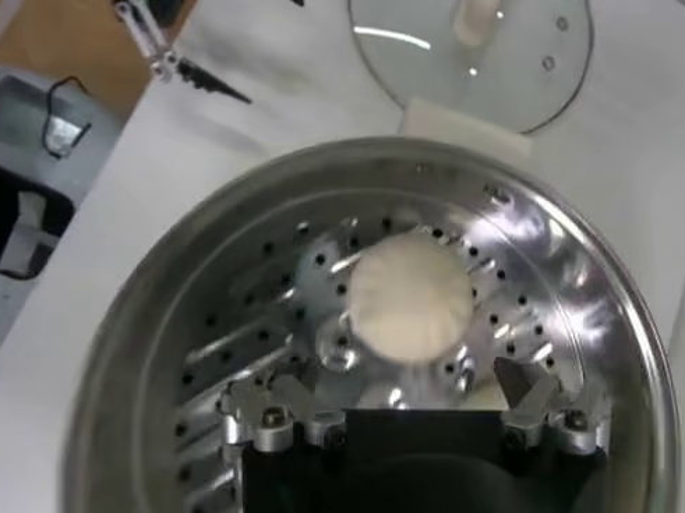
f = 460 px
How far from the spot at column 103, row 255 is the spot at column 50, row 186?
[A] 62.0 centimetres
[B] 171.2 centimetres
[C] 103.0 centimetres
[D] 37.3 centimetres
A
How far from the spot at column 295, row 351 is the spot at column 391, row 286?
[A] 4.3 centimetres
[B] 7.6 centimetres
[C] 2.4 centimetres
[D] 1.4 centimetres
B
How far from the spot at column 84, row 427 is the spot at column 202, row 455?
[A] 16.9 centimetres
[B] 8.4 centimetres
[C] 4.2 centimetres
B
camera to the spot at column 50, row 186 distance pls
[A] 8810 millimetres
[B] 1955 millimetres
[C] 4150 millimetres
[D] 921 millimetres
D
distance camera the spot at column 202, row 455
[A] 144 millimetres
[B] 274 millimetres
B
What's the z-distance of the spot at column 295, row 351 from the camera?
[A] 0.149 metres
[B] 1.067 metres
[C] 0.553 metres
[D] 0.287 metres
D
